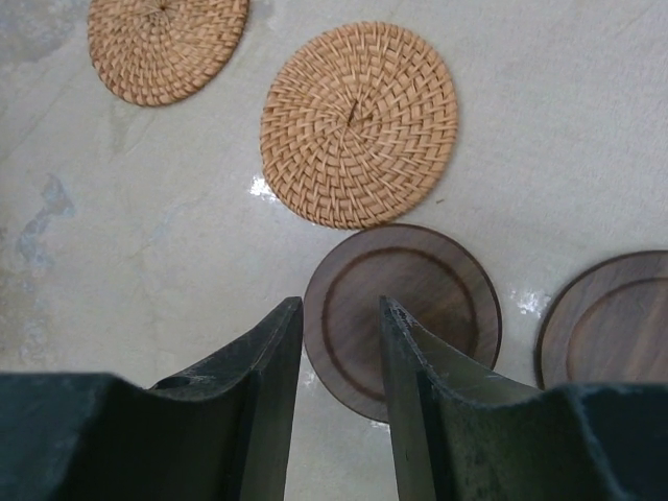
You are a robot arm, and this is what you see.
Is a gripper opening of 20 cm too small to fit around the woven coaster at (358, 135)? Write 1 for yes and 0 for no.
0
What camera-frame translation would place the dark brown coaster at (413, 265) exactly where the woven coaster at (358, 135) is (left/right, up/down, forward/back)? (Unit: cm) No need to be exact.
Left by 2 cm, up by 6 cm and forward by 1 cm
